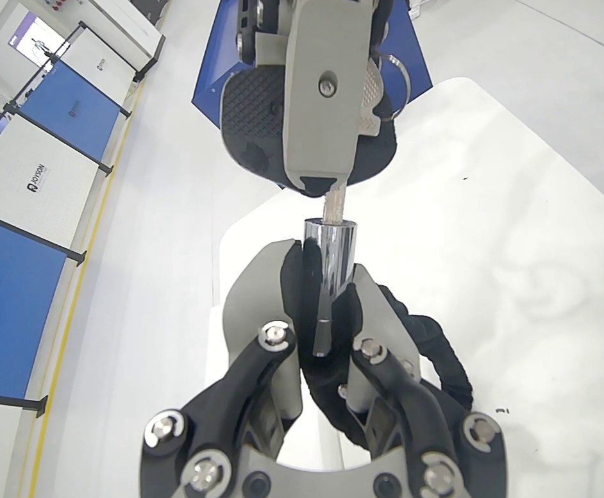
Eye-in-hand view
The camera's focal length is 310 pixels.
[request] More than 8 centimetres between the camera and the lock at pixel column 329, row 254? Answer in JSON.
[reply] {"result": true}
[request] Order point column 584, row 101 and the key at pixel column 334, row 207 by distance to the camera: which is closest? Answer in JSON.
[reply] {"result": "key at pixel column 334, row 207"}
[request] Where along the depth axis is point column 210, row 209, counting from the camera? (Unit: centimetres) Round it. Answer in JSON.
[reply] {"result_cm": 214}
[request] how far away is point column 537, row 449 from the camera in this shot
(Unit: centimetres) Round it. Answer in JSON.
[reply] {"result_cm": 25}
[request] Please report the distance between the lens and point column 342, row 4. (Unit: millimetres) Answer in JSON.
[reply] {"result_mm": 76}
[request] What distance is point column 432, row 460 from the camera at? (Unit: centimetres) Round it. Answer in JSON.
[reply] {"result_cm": 6}
